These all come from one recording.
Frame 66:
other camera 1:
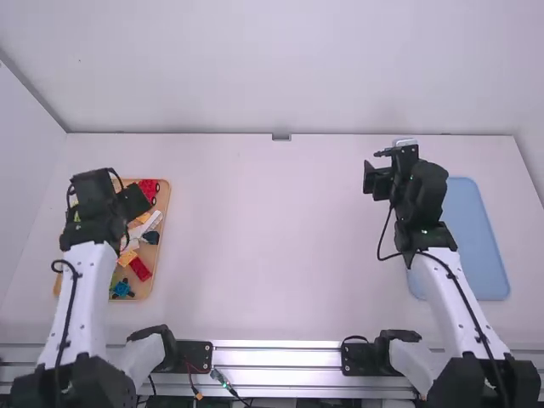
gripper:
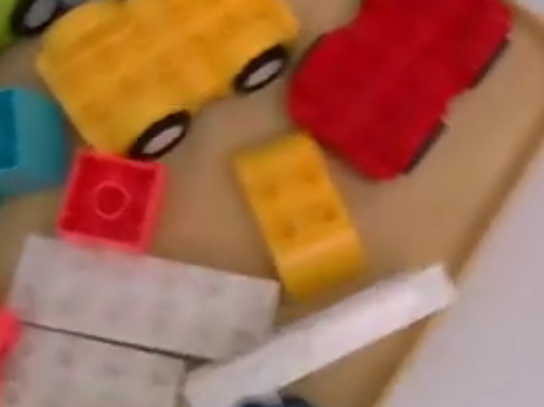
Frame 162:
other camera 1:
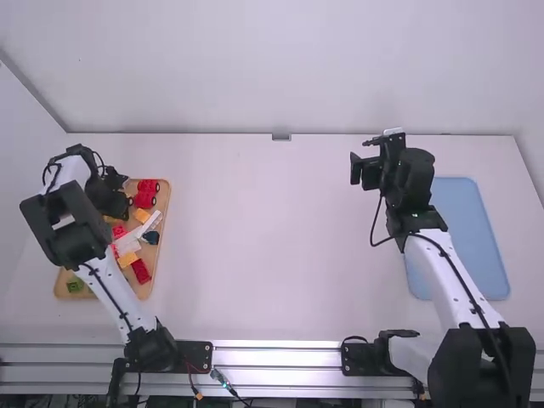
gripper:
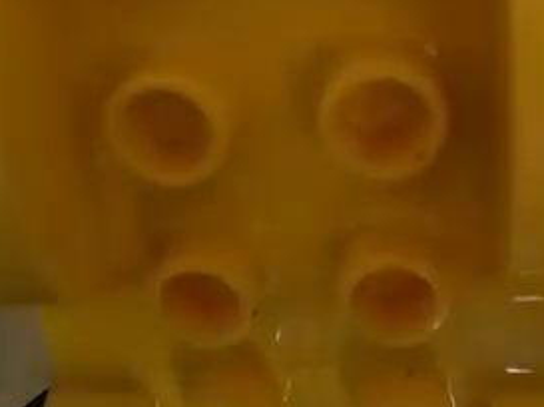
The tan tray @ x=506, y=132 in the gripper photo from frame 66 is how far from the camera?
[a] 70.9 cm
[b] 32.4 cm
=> b
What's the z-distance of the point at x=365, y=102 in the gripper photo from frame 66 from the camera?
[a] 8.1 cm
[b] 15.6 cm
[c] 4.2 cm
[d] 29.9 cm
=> d
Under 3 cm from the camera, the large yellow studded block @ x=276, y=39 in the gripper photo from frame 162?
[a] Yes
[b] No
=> b
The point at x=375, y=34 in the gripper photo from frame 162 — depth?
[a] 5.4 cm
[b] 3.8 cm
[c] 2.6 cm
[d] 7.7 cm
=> a
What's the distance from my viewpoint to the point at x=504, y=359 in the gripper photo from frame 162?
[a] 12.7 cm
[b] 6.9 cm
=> b
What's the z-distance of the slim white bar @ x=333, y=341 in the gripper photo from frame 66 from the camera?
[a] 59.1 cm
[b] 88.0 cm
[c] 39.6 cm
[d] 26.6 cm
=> d
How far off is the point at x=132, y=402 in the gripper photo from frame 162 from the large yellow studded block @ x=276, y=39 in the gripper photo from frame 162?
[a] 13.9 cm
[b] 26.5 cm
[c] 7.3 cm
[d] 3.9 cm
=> d
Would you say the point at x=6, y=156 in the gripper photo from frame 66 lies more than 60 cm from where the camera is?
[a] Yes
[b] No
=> b
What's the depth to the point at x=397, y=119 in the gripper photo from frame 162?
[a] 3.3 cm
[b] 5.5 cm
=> b
